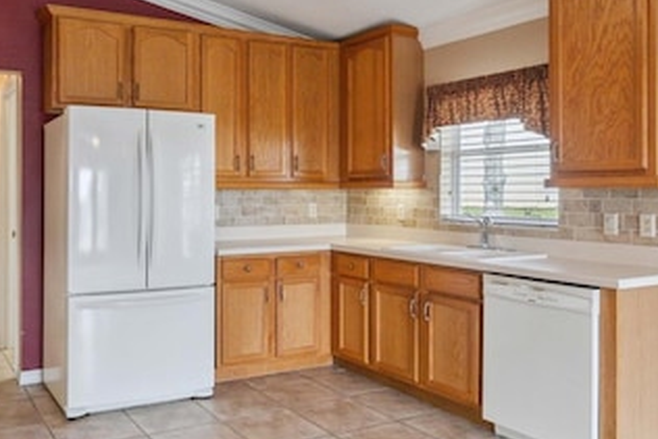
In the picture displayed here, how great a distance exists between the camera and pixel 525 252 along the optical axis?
410 centimetres

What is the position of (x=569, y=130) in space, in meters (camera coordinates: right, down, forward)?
(1.11, -0.42, 3.46)

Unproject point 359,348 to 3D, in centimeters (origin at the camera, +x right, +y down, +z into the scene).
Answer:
(18, 83, 446)

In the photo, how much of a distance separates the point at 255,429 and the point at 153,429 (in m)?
0.53

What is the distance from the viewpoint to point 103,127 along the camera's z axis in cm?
361

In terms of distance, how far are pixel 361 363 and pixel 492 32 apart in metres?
2.17

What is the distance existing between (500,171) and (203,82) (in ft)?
6.35

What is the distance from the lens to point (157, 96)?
422cm

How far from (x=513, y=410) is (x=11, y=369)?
320 centimetres

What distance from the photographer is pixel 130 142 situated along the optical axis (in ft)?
12.1

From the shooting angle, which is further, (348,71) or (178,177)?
(348,71)

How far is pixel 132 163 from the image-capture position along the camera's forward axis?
3698mm

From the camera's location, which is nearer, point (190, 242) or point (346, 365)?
point (190, 242)

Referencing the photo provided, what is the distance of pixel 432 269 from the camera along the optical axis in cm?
391

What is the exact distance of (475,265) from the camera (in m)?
3.61

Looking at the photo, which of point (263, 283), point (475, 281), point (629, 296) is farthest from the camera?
point (263, 283)

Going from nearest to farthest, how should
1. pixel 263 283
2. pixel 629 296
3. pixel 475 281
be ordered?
pixel 629 296 < pixel 475 281 < pixel 263 283

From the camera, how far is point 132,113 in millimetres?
3706

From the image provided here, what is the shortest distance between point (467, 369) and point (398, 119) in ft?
5.82

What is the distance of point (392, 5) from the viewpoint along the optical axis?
4454mm

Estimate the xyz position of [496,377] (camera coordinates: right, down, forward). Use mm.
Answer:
(806, 783, 3499)

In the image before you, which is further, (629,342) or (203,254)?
(203,254)

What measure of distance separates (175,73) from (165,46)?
18cm
